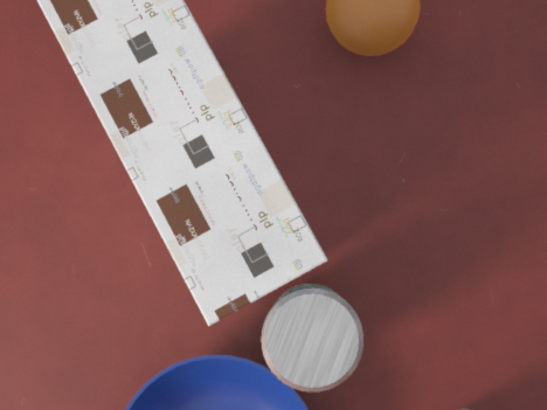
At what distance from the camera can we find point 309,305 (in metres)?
0.424

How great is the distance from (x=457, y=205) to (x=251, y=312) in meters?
0.212

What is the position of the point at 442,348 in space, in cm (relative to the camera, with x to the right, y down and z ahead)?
(15.1, 12.9, 52.3)

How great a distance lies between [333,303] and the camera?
423 mm

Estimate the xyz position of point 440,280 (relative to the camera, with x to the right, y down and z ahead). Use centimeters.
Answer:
(15.1, 6.9, 52.9)

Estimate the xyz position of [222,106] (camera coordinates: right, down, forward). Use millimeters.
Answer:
(-22, -43, 257)

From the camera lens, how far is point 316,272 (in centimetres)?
53.5

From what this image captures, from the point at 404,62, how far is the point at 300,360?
0.296m

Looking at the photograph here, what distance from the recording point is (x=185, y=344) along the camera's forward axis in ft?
1.752

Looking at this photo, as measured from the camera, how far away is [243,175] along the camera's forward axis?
254 millimetres

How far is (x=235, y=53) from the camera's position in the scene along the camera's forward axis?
559 mm

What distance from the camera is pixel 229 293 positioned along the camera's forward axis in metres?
0.249

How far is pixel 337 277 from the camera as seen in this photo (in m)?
0.534

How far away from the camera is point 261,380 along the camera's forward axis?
504 mm
